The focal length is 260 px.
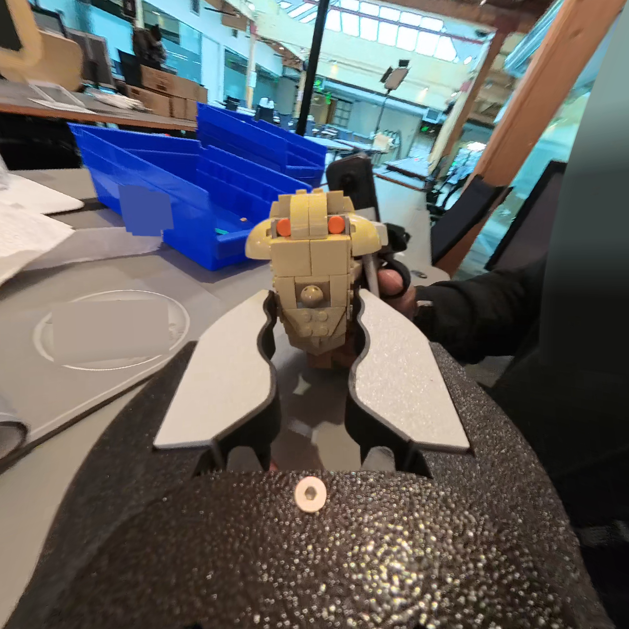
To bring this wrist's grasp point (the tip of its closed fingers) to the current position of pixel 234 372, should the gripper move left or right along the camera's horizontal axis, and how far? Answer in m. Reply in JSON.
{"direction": "left", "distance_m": 0.023}

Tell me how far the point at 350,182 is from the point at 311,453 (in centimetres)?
23.9

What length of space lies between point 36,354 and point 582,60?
75.56 inches

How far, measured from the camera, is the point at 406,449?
0.062 metres

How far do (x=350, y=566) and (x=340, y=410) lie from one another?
19.1cm

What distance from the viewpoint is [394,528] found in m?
0.045

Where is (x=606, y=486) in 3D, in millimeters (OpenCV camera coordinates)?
(186, 109, 168)

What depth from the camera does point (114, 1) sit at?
14.907 feet

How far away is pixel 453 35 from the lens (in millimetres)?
4761

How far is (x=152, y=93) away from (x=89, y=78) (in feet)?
1.910

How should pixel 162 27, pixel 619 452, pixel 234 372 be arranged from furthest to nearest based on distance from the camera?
pixel 162 27, pixel 619 452, pixel 234 372

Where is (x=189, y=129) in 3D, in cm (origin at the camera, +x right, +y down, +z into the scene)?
(-93.4, -138.4, 197.8)

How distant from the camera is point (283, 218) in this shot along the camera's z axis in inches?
4.85

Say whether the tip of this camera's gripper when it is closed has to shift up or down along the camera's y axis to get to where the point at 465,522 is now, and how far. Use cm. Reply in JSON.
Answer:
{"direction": "down", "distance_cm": 4.7}

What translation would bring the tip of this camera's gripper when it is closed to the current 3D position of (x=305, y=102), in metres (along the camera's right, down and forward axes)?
(-0.044, -1.036, 1.162)

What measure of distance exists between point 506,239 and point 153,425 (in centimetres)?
98.0

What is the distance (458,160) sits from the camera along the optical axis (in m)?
4.756

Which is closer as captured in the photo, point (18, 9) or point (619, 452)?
point (619, 452)

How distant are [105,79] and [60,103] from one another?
47.77 inches

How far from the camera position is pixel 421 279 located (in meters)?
0.507

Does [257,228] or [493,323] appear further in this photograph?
[493,323]

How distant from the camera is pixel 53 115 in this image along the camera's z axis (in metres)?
1.224

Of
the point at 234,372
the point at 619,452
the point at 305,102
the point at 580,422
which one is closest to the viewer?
the point at 234,372

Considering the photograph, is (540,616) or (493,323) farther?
(493,323)

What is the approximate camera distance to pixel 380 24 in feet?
16.337

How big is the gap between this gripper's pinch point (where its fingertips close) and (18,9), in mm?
575

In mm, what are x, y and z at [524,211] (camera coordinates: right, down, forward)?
(593, -291, 744)
